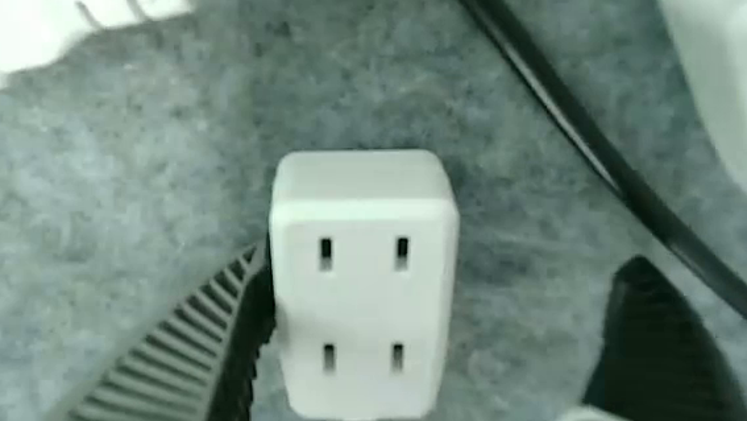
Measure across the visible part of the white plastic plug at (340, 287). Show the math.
Physical size ≈ 2.9 cm
Edge pixels: (274, 288), (452, 286)
Size in the image = sqrt((452 - 274)^2 + (288 - 286)^2) = 178 px
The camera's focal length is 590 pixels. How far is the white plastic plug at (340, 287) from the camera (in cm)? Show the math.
Depth = focal length * physical size / size in the image = 590 * 2.9 / 178 = 9.6 cm
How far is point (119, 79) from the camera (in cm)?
10.2
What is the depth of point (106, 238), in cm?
11.6
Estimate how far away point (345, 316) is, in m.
0.100
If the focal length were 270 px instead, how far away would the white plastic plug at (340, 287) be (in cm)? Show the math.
Depth = focal length * physical size / size in the image = 270 * 2.9 / 178 = 4.4 cm
